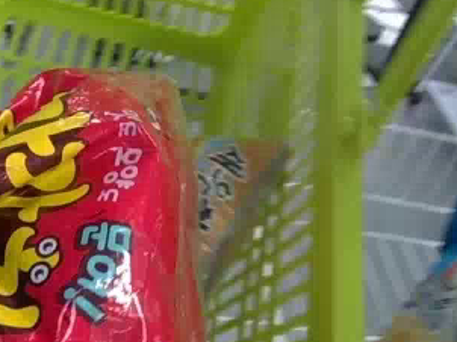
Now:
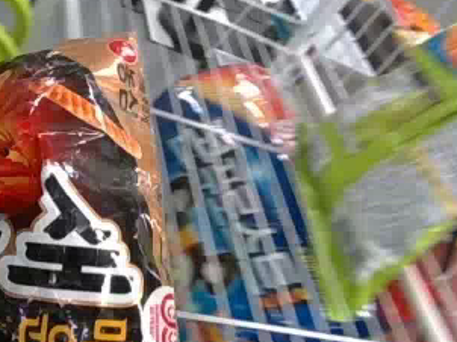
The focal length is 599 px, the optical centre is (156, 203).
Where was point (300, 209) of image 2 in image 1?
out of view
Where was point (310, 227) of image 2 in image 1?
out of view
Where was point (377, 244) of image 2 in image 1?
out of view
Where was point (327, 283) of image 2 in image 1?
out of view
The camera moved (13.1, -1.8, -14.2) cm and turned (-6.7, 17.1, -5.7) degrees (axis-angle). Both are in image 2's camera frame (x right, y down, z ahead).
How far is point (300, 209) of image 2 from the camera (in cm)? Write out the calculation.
Same point in image 1: out of view, so can't triangulate
Estimated depth ≈ 44.1 cm
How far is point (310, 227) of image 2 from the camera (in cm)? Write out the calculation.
Same point in image 1: out of view, so can't triangulate
Estimated depth ≈ 41.2 cm
